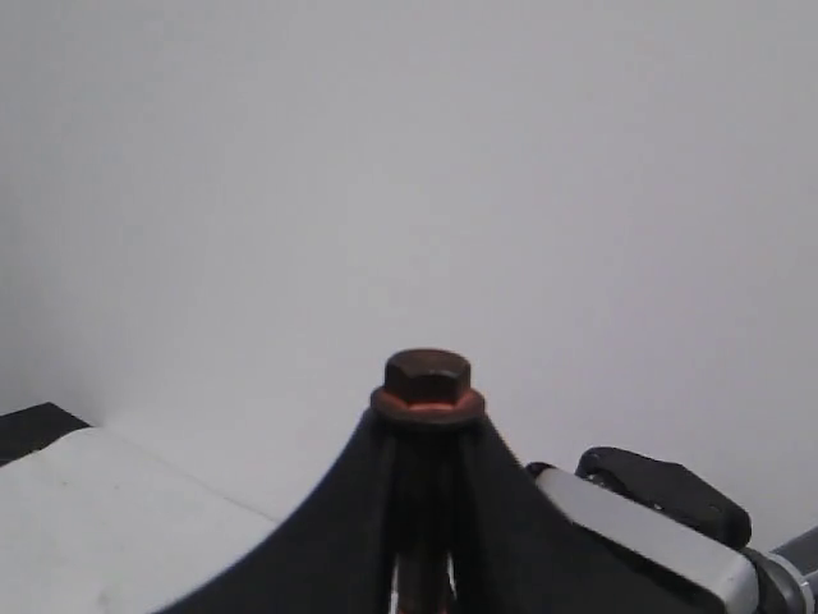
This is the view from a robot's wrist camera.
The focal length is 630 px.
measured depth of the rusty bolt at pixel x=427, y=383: 10cm
